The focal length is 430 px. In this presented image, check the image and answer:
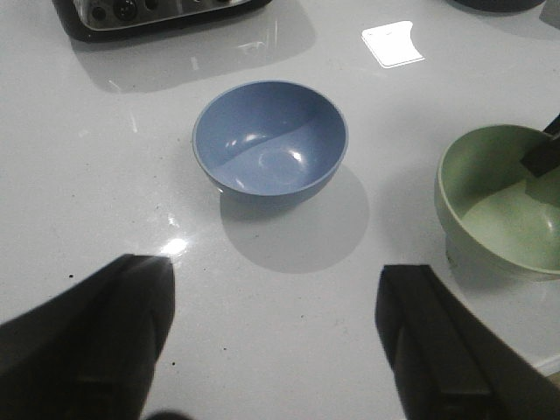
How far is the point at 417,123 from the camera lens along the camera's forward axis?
0.449 m

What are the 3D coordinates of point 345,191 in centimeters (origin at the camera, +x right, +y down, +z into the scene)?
(6.0, 0.1, 40.1)

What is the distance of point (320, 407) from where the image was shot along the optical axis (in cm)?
29.5

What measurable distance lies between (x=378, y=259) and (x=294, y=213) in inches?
3.28

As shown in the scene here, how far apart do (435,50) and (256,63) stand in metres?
0.215

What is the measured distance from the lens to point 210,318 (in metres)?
0.332

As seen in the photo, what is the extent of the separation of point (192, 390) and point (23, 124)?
33.7 cm

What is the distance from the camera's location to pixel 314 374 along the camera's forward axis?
30.7 centimetres

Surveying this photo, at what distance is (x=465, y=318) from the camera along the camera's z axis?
8.5cm

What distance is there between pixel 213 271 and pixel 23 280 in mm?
155

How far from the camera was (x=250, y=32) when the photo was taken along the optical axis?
550 mm

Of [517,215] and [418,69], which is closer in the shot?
[517,215]

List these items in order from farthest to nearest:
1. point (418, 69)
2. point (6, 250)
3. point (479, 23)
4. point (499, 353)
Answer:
point (479, 23), point (418, 69), point (6, 250), point (499, 353)

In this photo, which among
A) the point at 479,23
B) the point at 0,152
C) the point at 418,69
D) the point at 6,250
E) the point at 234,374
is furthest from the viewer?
the point at 479,23

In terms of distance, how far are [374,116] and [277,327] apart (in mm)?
246

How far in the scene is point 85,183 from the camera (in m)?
0.412

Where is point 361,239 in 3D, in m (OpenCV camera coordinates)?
(0.070, 0.042, 0.370)

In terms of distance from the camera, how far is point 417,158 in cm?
42.1

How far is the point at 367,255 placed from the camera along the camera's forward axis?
36.1 centimetres

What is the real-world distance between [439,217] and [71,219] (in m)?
0.315

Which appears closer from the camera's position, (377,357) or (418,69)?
(377,357)

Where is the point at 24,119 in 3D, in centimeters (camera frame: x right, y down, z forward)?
(-27.5, -7.6, 46.5)

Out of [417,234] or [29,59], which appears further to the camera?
[29,59]
